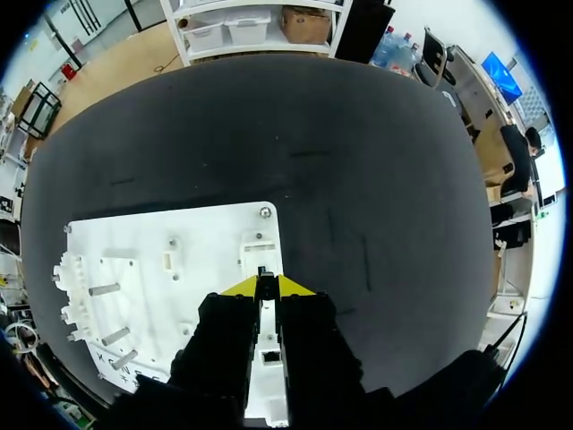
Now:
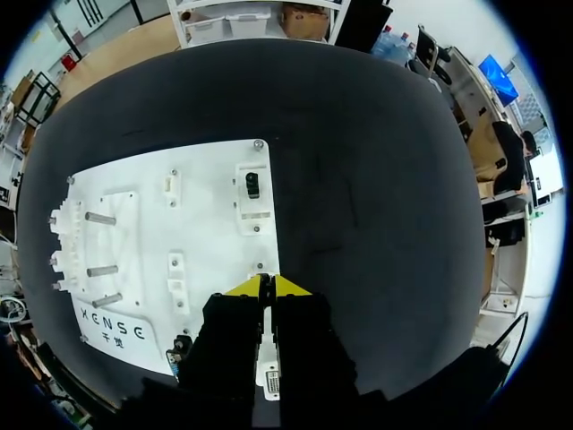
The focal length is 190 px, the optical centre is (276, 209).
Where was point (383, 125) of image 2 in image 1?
[403, 165]
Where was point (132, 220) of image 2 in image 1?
[137, 288]
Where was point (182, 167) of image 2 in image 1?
[181, 236]
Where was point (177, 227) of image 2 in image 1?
[184, 300]
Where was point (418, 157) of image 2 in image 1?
[437, 197]
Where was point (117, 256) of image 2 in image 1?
[127, 319]
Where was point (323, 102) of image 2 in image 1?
[338, 143]
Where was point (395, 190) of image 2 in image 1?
[412, 243]
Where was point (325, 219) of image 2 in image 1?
[338, 287]
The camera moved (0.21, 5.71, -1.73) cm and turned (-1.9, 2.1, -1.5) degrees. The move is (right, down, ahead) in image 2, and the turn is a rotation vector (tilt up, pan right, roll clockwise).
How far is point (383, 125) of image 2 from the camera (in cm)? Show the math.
Match in image 1: (403, 165)
Lens distortion: too large to triangulate
Depth: about 20.4 cm
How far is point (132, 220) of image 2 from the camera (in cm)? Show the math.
Match in image 1: (137, 288)
Lens distortion: too large to triangulate
Depth: about 14.9 cm
